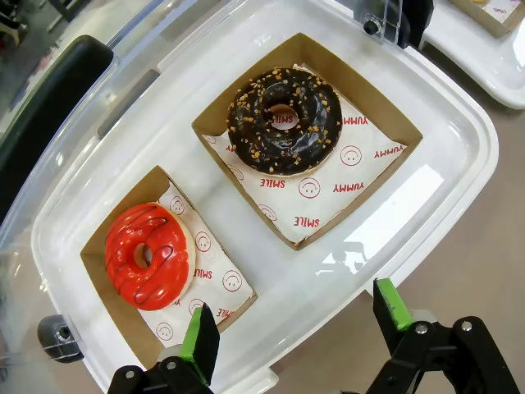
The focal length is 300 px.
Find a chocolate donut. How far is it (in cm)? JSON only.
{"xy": [274, 151], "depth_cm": 21.9}
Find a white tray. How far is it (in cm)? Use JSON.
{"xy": [398, 226], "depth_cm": 21.8}
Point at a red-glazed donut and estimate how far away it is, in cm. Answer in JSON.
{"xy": [150, 287], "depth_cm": 22.9}
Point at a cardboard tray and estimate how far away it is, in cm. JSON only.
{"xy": [299, 49], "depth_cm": 23.4}
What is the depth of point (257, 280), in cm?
24.1
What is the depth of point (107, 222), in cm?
25.1
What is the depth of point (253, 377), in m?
0.21
